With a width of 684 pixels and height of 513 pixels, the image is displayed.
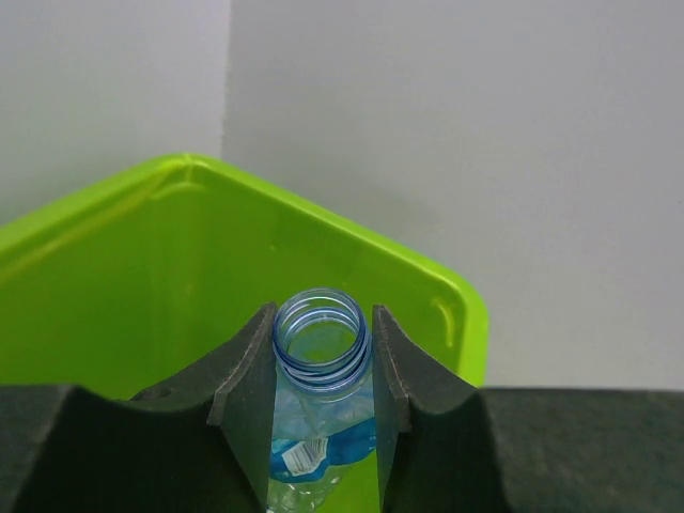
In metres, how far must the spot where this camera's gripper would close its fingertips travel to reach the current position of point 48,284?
0.227

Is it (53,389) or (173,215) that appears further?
(173,215)

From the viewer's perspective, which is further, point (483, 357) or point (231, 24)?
point (231, 24)

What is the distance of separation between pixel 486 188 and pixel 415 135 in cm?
8.4

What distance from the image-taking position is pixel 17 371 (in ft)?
0.912

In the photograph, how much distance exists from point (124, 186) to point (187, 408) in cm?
28.9

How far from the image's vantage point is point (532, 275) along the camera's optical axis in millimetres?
417

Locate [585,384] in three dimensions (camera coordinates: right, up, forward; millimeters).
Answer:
(264, -135, 457)

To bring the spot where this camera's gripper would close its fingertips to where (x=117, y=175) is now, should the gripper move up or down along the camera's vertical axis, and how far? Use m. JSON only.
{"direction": "up", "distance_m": 0.083}

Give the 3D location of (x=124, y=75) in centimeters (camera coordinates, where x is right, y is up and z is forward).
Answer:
(-16.8, 14.2, 31.5)

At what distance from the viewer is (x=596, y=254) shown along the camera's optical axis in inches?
15.03

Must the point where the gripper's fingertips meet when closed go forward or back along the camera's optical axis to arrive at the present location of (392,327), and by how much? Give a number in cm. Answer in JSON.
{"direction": "back", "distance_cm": 3.0}

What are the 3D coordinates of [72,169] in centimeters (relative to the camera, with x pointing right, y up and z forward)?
(-20.7, 7.0, 31.3)

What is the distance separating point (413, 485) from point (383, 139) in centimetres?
37.6

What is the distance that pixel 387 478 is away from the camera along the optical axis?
0.088 metres

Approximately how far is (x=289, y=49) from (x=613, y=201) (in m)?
0.325

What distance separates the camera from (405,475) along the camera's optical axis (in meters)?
0.068

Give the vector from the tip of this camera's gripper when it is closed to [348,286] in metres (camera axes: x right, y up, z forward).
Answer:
(0.010, -0.003, 0.222)

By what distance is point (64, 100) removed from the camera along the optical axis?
28.2 cm

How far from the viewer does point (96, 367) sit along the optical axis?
1.168 ft

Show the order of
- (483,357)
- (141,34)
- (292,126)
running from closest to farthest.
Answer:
(483,357) < (141,34) < (292,126)

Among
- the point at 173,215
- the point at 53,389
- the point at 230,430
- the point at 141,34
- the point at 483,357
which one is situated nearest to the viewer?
the point at 53,389

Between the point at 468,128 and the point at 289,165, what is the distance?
19.7 centimetres

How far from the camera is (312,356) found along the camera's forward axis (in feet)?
0.480

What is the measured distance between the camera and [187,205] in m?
0.370

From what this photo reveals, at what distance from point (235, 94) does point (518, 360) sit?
43.1 cm
